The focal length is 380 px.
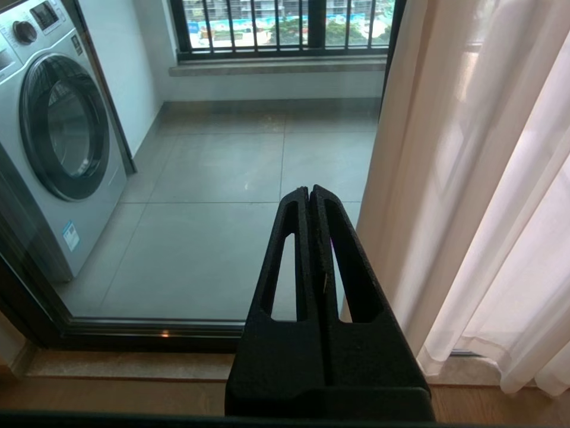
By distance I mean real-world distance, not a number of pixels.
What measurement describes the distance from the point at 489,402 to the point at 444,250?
503mm

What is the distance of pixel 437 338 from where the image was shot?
835mm

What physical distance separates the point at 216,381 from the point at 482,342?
63.7cm

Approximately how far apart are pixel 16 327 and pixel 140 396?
1.199 ft

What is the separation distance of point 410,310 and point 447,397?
1.055ft

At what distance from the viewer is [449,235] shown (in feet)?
1.980

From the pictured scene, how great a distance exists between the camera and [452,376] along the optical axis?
3.027 ft

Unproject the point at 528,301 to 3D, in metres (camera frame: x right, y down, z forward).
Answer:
(0.496, 0.178, 0.772)

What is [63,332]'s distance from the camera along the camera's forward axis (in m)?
1.000

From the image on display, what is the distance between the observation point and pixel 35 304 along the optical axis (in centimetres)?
91.7

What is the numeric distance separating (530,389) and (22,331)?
1259 mm

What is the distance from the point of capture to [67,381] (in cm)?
93.1

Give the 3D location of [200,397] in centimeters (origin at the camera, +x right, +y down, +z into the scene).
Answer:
(-20.0, 43.2, 88.3)

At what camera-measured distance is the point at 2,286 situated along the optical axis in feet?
2.821

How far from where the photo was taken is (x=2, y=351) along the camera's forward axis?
0.909 m

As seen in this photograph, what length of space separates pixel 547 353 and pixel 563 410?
7.47 inches

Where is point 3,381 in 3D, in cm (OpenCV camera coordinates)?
(-71.8, 42.7, 93.9)

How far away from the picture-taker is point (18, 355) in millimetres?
956
